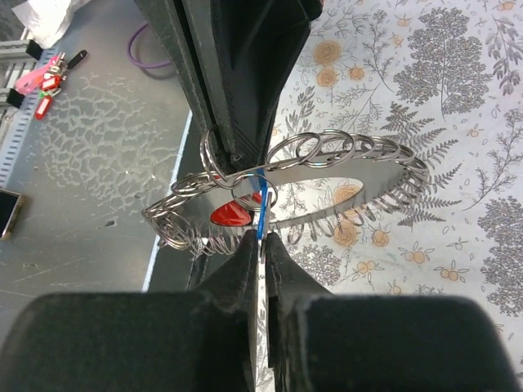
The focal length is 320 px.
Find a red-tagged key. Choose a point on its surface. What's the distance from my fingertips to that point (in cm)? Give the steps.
Where the fingertips would meet: at (262, 239), depth ≈ 14.9 cm
Red-tagged key: at (44, 105), depth ≈ 58.1 cm
Ahead = object depth − fingertip depth = 58.1 − 14.9 = 43.2 cm
Right of the fingertips ≈ -40.3 cm
Down from the fingertips ≈ -19.1 cm
Distance = √(ahead² + right² + down²) = √(43.2² + (-40.3)² + (-19.1)²) = 62.1 cm
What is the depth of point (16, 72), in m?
0.643
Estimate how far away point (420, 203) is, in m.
0.359
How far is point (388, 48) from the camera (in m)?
0.420
